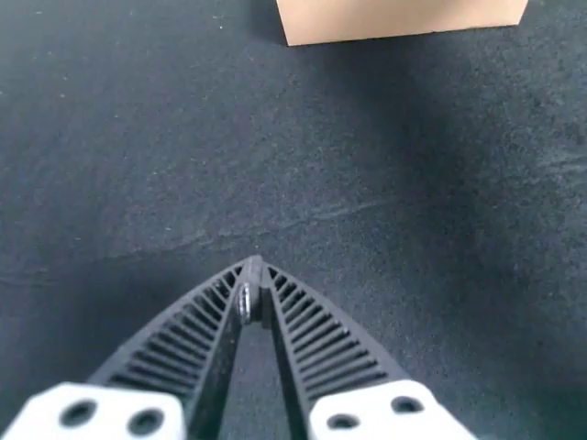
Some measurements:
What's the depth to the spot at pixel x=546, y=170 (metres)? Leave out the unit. 0.221
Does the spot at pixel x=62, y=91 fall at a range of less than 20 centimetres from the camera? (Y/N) N
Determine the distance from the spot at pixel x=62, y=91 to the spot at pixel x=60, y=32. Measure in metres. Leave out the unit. 0.066
